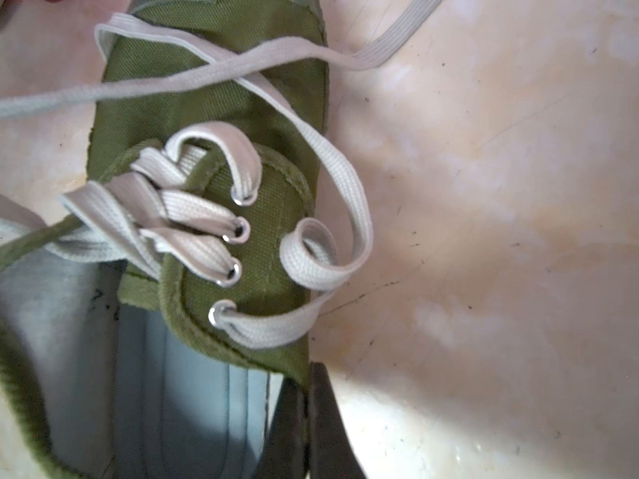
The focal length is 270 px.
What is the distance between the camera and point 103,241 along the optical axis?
0.268ft

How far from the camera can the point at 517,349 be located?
11.7cm

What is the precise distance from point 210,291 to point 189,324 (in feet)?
0.034

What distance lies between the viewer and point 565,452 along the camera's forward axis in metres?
0.111

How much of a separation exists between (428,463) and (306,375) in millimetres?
82

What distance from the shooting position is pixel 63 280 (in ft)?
0.270

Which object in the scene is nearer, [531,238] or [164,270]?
[164,270]

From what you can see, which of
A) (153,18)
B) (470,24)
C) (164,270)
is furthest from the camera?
(470,24)

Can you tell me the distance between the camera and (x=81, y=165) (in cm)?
19.2

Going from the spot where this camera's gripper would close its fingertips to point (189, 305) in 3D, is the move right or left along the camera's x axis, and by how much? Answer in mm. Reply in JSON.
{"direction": "left", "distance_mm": 35}

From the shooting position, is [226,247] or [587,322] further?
[587,322]

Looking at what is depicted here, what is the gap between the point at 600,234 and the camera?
114 millimetres

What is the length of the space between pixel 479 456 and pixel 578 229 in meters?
0.096

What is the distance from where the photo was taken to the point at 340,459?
5.9 centimetres

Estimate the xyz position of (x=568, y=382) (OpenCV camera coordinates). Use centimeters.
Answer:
(9.8, 5.2, 11.2)

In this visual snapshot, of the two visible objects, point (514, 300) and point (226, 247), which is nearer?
point (226, 247)

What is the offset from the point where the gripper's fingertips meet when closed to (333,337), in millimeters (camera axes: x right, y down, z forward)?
(12, -4, 40)

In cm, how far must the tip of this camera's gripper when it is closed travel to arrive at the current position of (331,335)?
4.2

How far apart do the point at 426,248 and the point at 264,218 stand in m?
0.079

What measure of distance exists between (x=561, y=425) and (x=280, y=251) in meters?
0.127

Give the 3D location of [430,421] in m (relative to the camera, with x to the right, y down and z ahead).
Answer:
(0.048, 0.075, 0.123)

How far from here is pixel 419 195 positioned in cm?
13.2

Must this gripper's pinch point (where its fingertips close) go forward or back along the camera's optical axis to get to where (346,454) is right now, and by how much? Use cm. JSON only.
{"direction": "back", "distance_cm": 3.5}

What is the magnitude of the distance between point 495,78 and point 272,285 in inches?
5.24

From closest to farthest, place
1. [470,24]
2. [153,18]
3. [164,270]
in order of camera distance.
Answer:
[164,270] < [153,18] < [470,24]

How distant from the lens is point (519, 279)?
0.119 meters

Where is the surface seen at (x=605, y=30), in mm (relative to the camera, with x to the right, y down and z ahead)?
(120, -82, 119)
